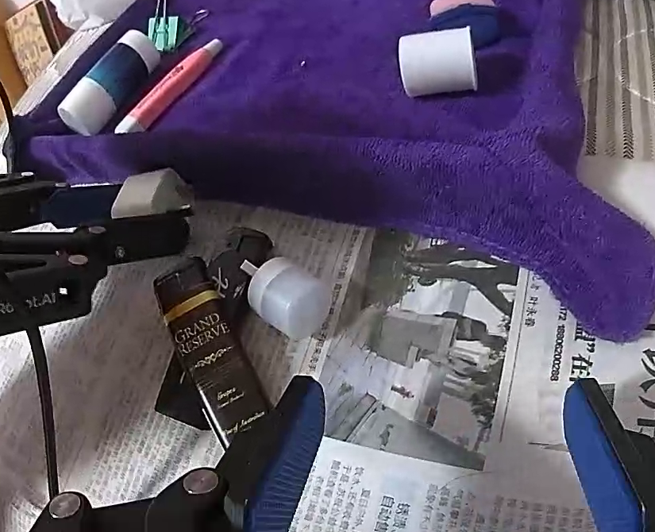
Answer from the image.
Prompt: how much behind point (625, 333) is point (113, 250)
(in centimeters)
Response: 5.7

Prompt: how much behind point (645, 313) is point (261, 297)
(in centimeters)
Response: 4.5

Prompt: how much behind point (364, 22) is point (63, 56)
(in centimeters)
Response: 19.2

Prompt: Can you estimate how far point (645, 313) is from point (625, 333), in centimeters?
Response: 0.9

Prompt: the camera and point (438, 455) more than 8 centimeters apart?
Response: yes

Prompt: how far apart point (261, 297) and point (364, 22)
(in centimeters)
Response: 18.3

